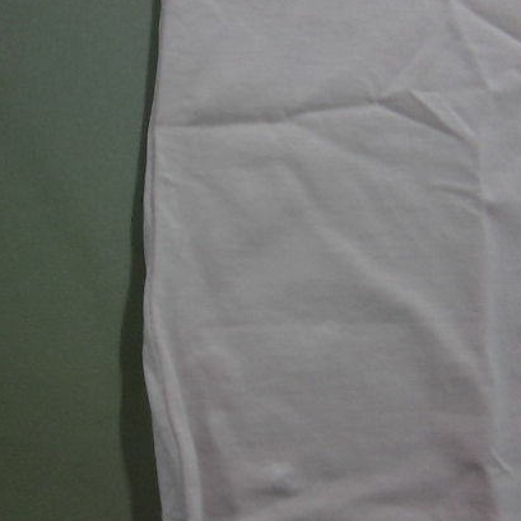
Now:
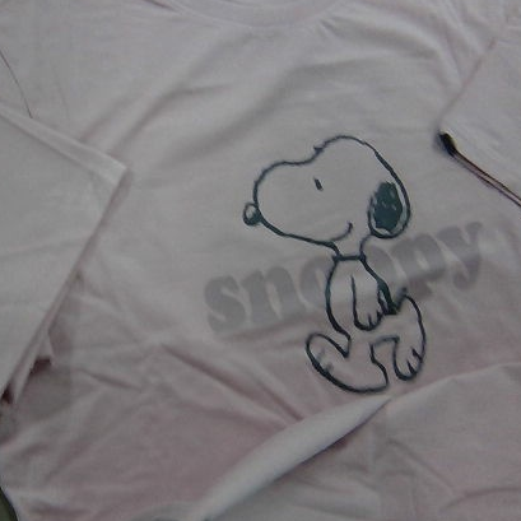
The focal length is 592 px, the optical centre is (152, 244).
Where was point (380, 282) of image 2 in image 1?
out of view
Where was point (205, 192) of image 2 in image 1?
out of view
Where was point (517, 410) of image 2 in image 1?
out of view
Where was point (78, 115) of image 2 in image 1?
out of view
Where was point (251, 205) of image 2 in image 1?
out of view
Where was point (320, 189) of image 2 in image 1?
out of view
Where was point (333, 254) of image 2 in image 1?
out of view
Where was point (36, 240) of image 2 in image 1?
out of view
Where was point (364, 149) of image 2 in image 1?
out of view
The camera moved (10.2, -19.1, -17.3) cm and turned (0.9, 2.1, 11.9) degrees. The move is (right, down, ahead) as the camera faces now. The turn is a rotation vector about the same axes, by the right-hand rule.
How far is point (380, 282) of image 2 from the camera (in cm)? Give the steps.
In image 1: out of view, so can't triangulate
Depth by eye ~ 41.1 cm
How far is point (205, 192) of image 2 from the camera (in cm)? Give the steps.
In image 1: out of view, so can't triangulate
Depth by eye ~ 40.6 cm
